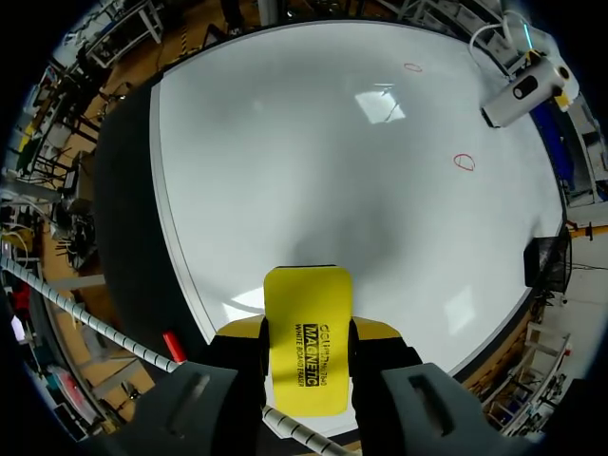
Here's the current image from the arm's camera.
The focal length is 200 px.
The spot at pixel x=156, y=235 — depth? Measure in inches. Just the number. 6.7
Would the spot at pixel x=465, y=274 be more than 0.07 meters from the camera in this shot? yes
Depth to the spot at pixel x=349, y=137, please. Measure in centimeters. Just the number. 18.1
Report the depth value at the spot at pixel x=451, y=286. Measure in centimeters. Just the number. 17.6
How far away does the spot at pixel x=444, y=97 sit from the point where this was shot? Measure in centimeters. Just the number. 19.2
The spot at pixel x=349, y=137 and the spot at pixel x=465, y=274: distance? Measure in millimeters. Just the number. 201
